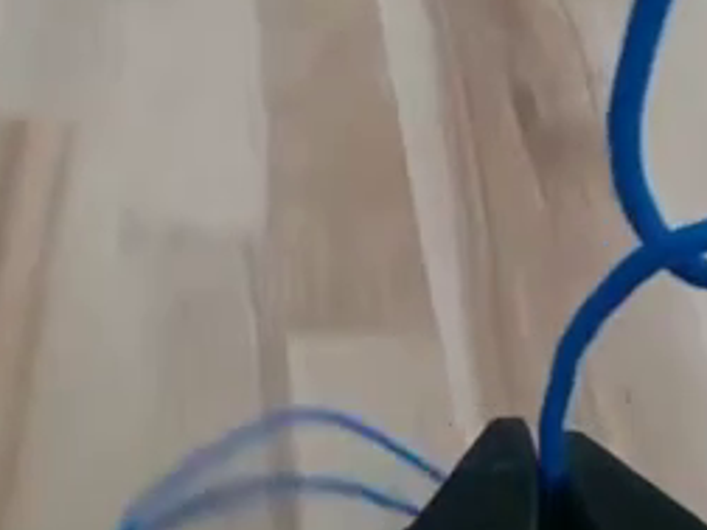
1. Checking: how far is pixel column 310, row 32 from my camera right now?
323 mm
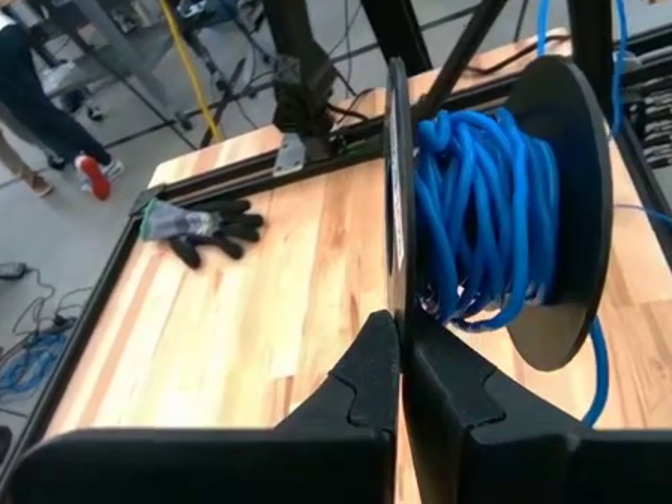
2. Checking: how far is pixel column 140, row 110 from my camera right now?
3322 mm
